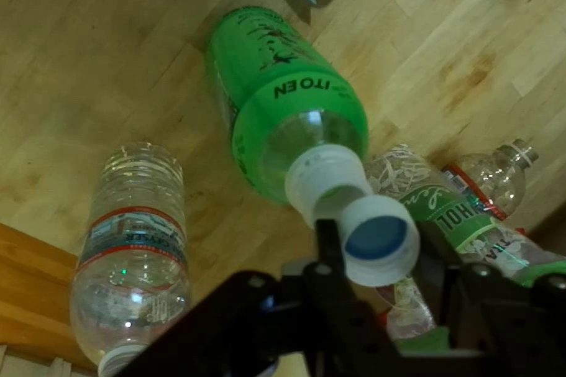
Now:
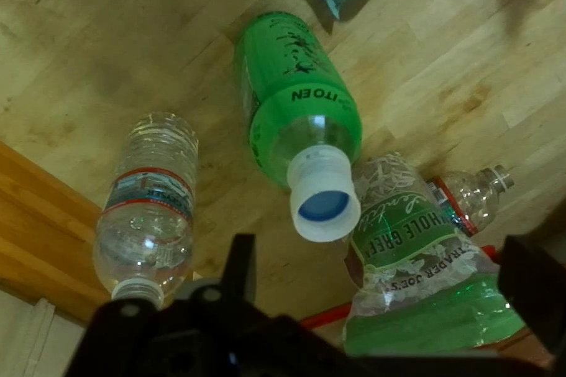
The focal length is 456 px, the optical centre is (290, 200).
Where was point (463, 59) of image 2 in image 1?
[459, 28]
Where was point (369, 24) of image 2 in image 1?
[350, 6]
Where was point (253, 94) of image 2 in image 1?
[229, 100]
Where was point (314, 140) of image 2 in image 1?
[312, 141]
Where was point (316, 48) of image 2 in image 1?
[295, 37]
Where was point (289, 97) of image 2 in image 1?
[271, 94]
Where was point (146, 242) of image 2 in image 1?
[133, 296]
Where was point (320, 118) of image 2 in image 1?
[315, 113]
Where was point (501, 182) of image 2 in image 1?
[523, 157]
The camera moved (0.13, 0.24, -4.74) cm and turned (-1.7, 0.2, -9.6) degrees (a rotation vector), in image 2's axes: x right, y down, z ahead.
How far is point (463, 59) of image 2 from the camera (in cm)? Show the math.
Match in image 1: (459, 28)
Lens distortion: small
With the camera's turn undone = (459, 28) rotated by (1.7, -0.2, 9.6) degrees = (487, 44)
Shift in x = 487 - 463 = 24 px
Pixels from centre = 487 - 290 = 197 px
Depth = (focal length * move right - pixels from centre * move ahead) / shift = (456 * 0.13 - 197 * (-4.74)) / 24 = (59.28 - (-933.78)) / 24 = 993.06 / 24 = 41.4 cm
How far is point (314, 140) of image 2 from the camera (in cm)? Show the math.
Match in image 1: (312, 141)
Lens distortion: small
With the camera's turn undone = (312, 141) rotated by (1.7, -0.2, 9.6) degrees = (321, 132)
Shift in y = 132 - 140 = -8 px, too small to triangulate
Depth ~ 22.9 cm
